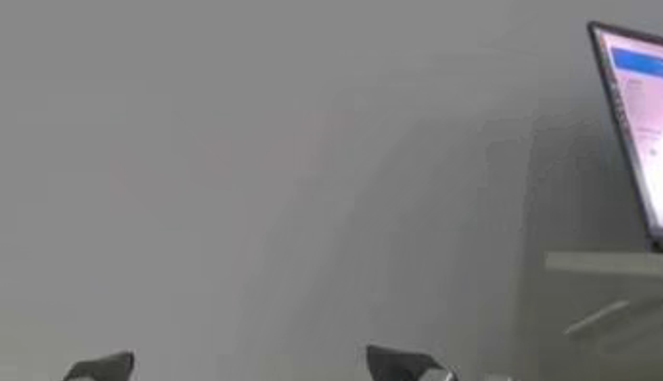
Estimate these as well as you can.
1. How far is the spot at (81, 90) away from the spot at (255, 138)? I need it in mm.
Approximately 169 mm.
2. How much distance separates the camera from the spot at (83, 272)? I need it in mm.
The camera is 543 mm from the spot at (83, 272).
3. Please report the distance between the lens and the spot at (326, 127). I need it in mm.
Roughly 641 mm from the viewpoint.
